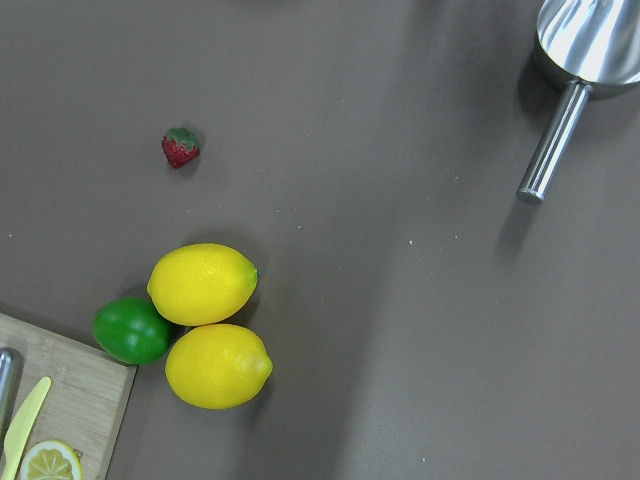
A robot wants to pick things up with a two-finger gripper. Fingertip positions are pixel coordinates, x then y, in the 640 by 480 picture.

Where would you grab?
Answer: [[168, 178], [201, 124]]

